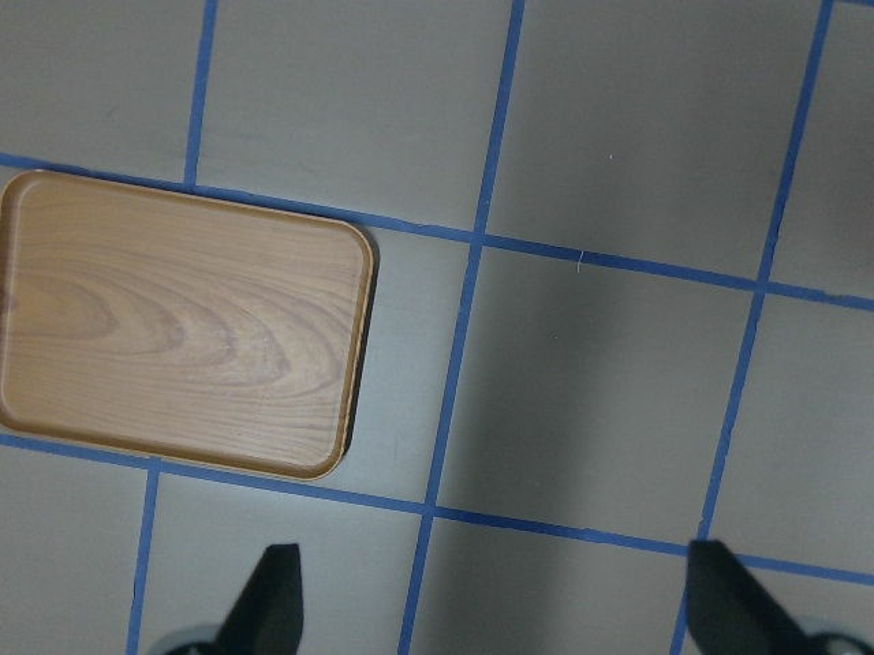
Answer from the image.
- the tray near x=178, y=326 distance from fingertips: 17.5in.
